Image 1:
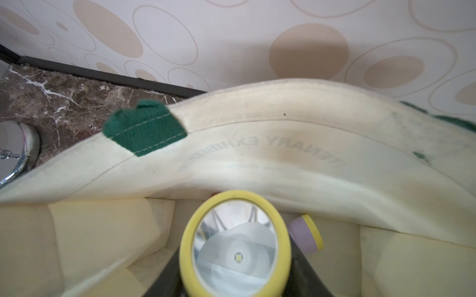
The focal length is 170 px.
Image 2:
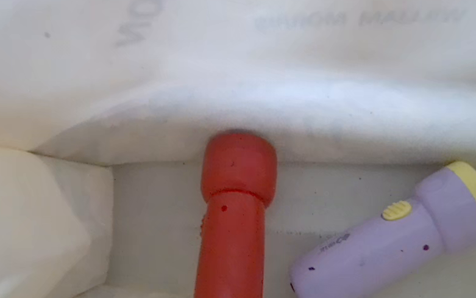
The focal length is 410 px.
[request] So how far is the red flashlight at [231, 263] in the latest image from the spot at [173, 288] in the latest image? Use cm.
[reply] approximately 7.0 centimeters
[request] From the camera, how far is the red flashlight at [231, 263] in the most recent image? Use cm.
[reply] approximately 21.2 centimeters
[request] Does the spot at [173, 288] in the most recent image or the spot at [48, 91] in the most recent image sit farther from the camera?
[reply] the spot at [173, 288] in the most recent image
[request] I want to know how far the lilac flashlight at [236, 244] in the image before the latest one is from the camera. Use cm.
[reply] approximately 7.7 centimeters
